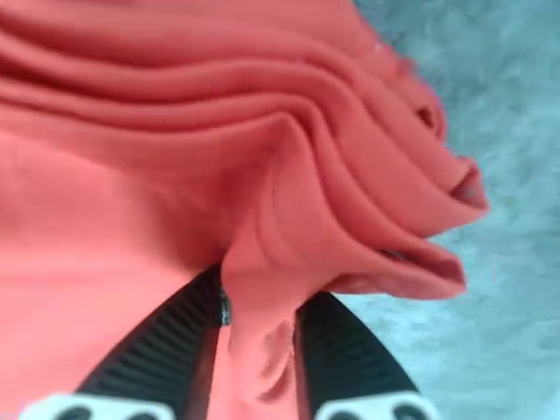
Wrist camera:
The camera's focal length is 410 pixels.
- the spot at pixel (148, 324) depth (from camera): 10 centimeters.
- deeper object, the spot at pixel (546, 174) vs the spot at pixel (517, 15): The spot at pixel (546, 174).
- proximity winner the spot at pixel (465, 376) vs the spot at pixel (440, 9): The spot at pixel (440, 9).
- straight-line distance the spot at pixel (517, 15) to the spot at pixel (358, 366): 8 centimeters.
- point-to-point distance the spot at pixel (546, 174)–the spot at pixel (148, 324): 12 centimeters.
- depth at the spot at pixel (143, 397): 8 centimeters.
- the spot at pixel (465, 376) distance from the spot at pixel (440, 9): 16 centimeters.
- the spot at pixel (358, 366) distance from viewpoint: 9 centimeters.
